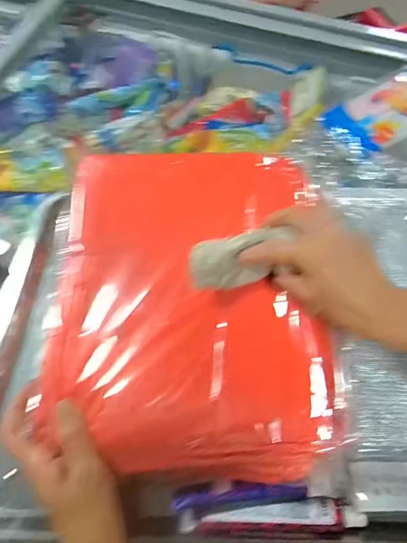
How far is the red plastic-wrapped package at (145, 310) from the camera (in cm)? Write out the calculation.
Endpoints: (186, 152), (189, 472)
Real size ≈ 30.9 cm
Apparent size = √((189 − 186)² + (472 − 152)²) = 320 px
Focal length ≈ 380 px
Depth = focal length × real size ÷ apparent size = 380 × 30.9 ÷ 320 = 36.7 cm
